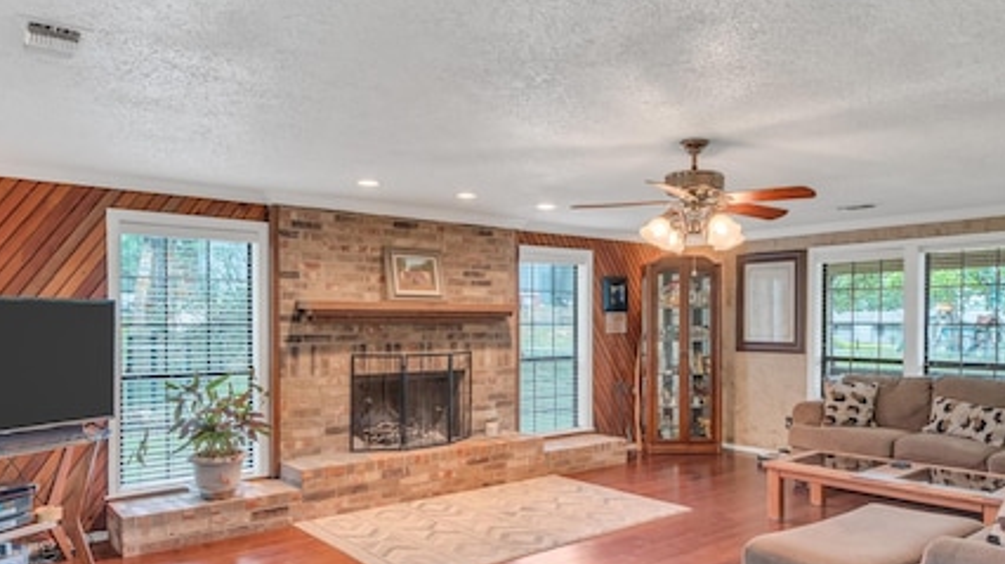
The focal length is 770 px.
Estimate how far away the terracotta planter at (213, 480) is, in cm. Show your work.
Opposite edges: (192, 476), (240, 476)
Actual size ~ 31.7 cm
Size in pixels = 240 - 192 = 48 px
Distance from the camera = focal length * actual size / size in pixels = 770 * 31.7 / 48 = 508.5 cm
